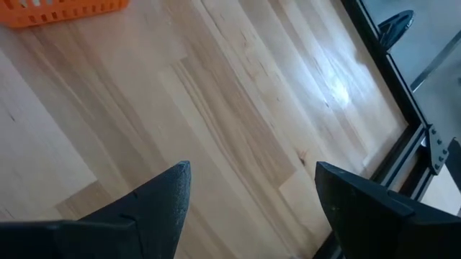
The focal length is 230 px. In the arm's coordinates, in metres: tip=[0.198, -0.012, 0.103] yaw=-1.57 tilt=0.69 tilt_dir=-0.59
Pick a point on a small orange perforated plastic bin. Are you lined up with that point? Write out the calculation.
Small orange perforated plastic bin: at (23, 13)
Spot straight below the gripper: (191, 172)
Offset right in the picture ≈ -0.129 m
Offset up in the picture ≈ 0.104 m
Picture right, in the arm's axes = (cos(yaw), sin(yaw)) = (cos(-1.57), sin(-1.57)) = (0.001, -1.000)
Picture up, in the arm's axes = (-sin(yaw), cos(yaw)) = (1.000, 0.001)
Move = offset right · picture right + offset up · picture up = -0.129 · (0.001, -1.000) + 0.104 · (1.000, 0.001) = (0.104, 0.129) m
New position = tip + move = (0.198, -0.012) + (0.104, 0.129) = (0.302, 0.117) m
Length of the move = √(0.104² + 0.129²) = 0.166 m
Lined up (within 0.02 m)? 0.166 ≥ 0.02, so no
